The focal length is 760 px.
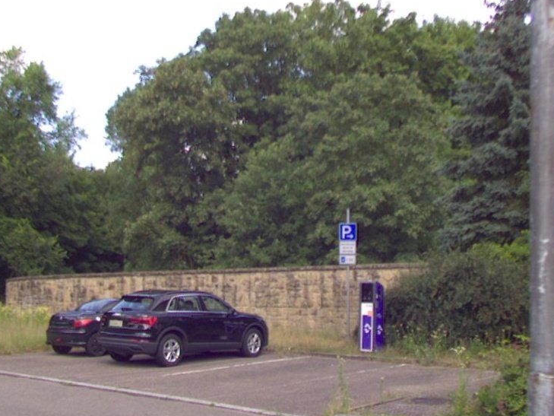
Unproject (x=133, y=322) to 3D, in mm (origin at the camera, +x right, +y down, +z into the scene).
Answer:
(-3029, 2333, 15680)

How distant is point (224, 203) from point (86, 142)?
92.4 feet

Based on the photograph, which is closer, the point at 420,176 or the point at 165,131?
the point at 420,176

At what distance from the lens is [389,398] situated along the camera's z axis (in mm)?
11796

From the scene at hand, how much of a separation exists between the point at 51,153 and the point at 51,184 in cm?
611

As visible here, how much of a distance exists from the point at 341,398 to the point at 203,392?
227 cm

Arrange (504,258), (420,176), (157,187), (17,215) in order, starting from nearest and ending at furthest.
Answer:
(504,258) → (420,176) → (157,187) → (17,215)

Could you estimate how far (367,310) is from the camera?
1787cm

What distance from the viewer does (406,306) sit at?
706 inches

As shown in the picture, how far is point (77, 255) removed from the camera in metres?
77.2

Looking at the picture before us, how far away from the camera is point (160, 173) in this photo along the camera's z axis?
4677 centimetres

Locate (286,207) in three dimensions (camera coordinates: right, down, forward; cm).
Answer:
(37, -3, 3553)

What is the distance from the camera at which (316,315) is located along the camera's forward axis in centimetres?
2253

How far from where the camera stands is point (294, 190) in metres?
36.3

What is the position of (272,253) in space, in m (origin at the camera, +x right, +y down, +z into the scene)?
(-0.25, 2.11, 35.68)

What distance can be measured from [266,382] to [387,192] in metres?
20.1

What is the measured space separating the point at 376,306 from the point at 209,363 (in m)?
4.16

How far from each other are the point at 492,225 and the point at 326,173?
586 inches

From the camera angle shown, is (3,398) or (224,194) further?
(224,194)

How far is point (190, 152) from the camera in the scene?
49.9m

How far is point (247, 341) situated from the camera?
697 inches

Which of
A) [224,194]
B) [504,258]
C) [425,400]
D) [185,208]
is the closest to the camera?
[425,400]

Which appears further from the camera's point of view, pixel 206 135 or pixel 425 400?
pixel 206 135
